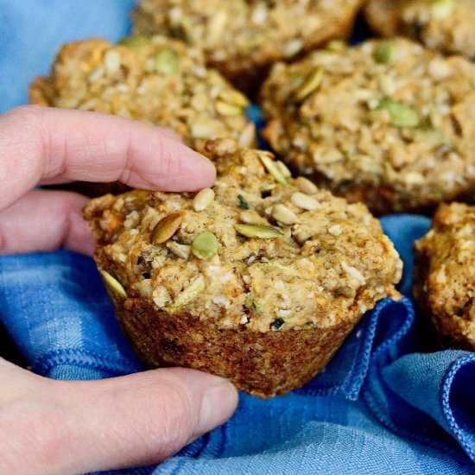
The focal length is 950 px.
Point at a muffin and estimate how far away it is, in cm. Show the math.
Pixel: (242, 271)
Endpoints: (97, 261), (395, 281)
Span in the image = sqrt((395 - 97)^2 + (281 - 261)^2) = 299 px
Physical span: about 7.0 cm
Distance = focal length * physical span / span in the image = 950 * 7.0 / 299 = 22.2 cm
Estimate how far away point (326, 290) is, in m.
0.220
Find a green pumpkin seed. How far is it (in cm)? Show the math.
Pixel: (258, 231)
Endpoints: (234, 228), (282, 234)
Span in the image = sqrt((282 - 234)^2 + (234 - 228)^2) = 48 px
Physical span: about 1.1 cm
Distance = focal length * physical span / span in the image = 950 * 1.1 / 48 = 21.8 cm
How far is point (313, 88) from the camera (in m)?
0.273
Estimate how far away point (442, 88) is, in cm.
27.5
